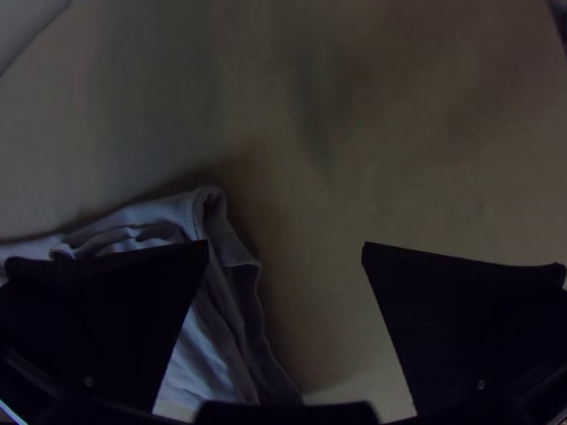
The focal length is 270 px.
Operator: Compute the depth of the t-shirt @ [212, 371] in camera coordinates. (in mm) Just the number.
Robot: 139
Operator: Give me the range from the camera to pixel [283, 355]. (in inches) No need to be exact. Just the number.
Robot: 7
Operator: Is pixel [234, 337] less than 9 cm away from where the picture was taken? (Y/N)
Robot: N.
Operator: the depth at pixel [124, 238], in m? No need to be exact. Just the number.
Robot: 0.15
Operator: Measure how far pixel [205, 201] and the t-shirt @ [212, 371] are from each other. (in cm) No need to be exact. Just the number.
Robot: 10
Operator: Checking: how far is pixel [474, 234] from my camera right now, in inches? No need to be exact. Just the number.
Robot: 6
